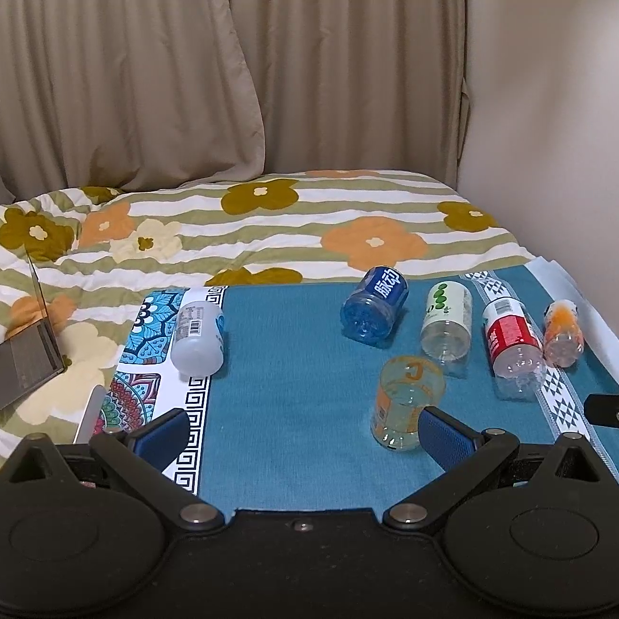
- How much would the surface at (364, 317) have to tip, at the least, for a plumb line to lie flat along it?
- 4°.
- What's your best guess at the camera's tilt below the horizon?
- 41°.
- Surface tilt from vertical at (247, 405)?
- 90°.
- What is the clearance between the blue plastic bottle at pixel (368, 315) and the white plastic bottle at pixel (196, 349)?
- 5.4 inches.
